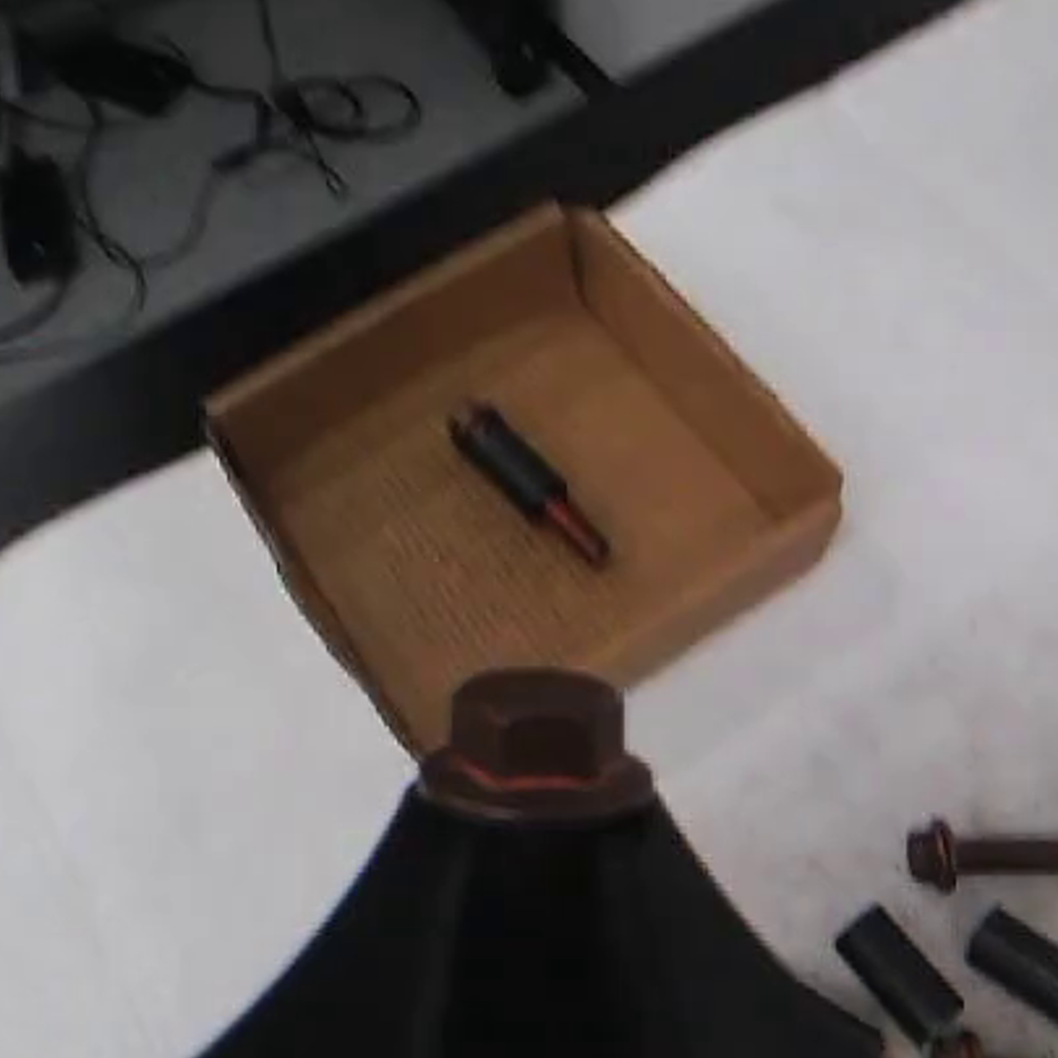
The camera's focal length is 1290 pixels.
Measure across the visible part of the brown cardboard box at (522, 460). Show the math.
Real size ≈ 16.0 cm
Endpoints: (415, 278), (647, 671)
Size in pixels = √((647 - 415)² + (671 - 278)²) = 456 px
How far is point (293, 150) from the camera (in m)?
1.546
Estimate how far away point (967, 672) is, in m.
0.411
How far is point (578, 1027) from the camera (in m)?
0.110
